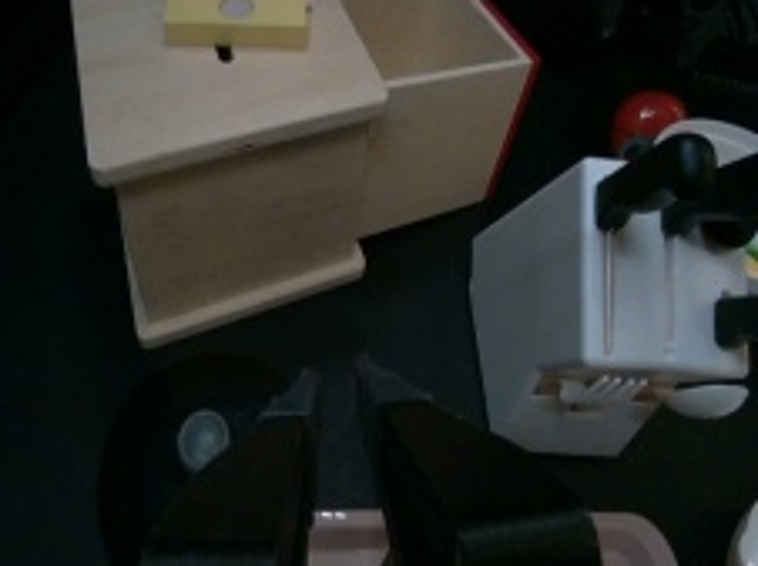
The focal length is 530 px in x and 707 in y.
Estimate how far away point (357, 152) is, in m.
0.285
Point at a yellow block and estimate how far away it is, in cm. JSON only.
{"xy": [192, 18], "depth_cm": 26.5}
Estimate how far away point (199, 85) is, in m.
0.256
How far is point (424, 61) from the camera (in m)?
0.401
